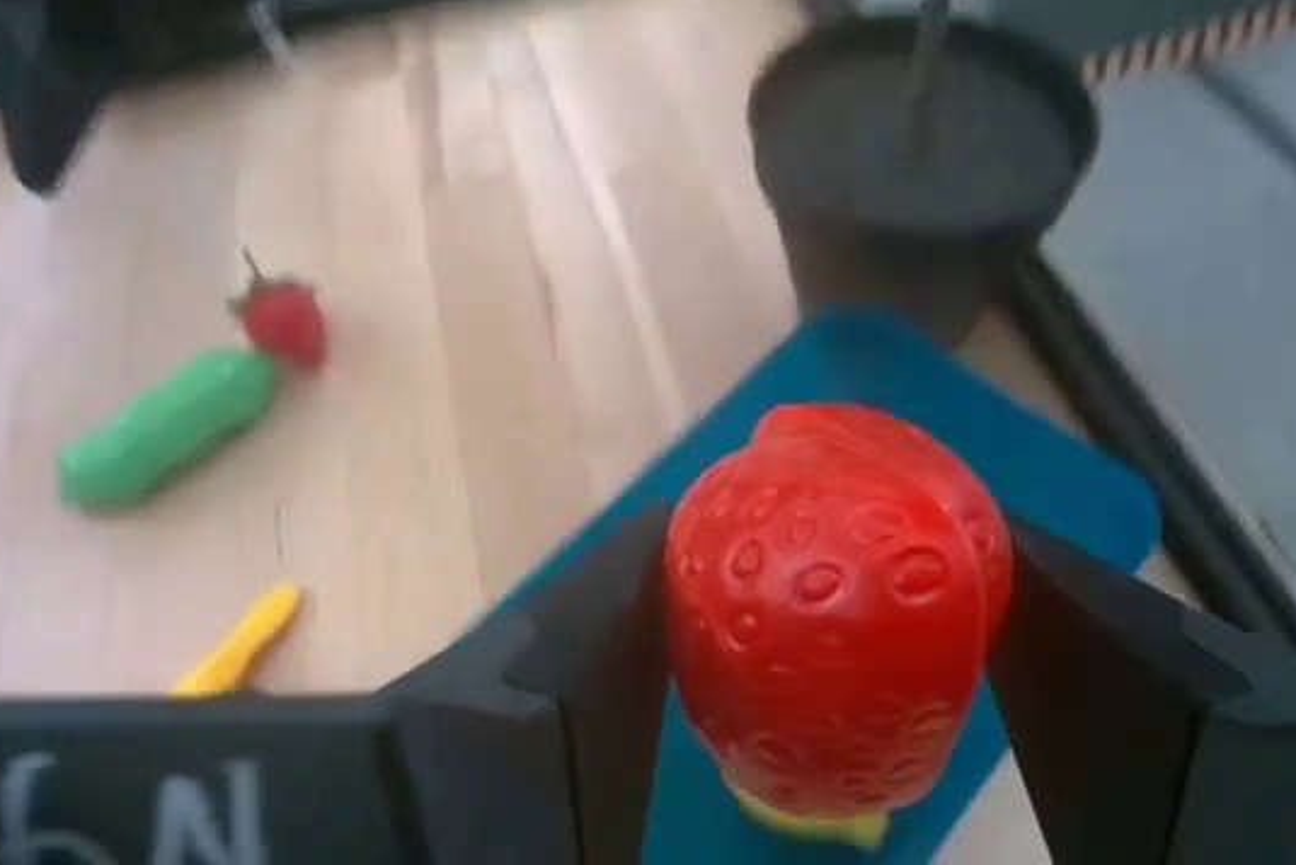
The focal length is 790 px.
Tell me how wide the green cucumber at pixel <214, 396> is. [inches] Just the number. 1.3
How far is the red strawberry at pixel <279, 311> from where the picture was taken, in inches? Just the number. 13.3
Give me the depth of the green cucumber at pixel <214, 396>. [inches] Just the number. 12.6
